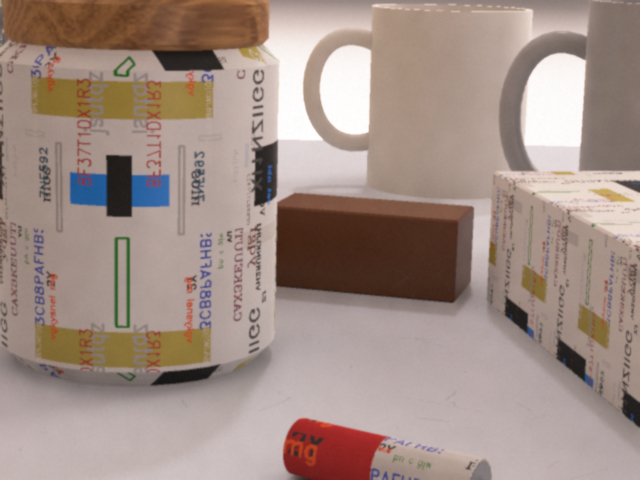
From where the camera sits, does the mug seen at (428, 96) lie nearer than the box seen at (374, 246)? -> Nope.
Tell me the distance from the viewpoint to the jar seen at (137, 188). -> 0.403 m.
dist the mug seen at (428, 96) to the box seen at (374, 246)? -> 0.223 m.
